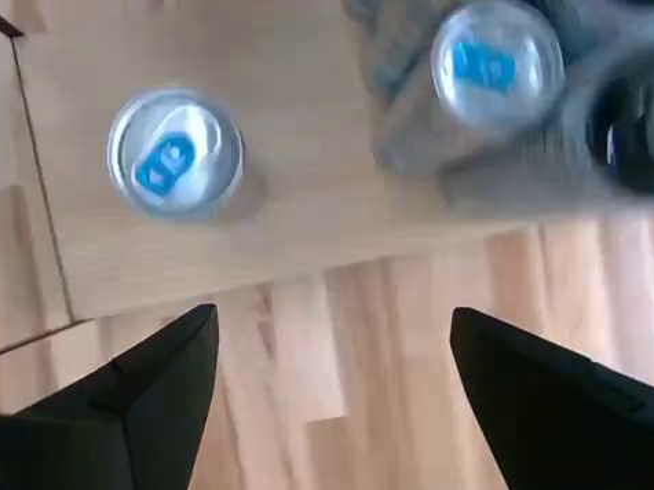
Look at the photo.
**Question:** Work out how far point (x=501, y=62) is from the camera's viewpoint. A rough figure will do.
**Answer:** 7in

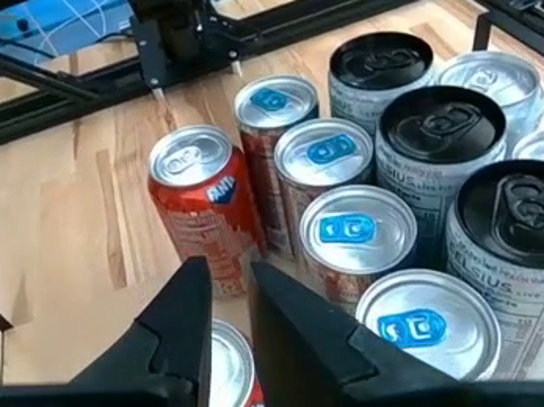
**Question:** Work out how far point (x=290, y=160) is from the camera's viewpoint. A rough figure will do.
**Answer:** 11in

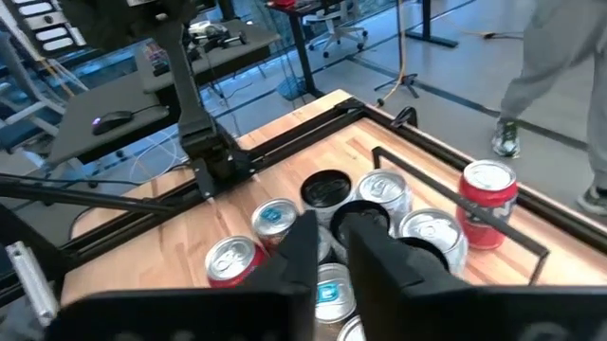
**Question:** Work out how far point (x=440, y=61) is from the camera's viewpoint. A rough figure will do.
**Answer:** 113in

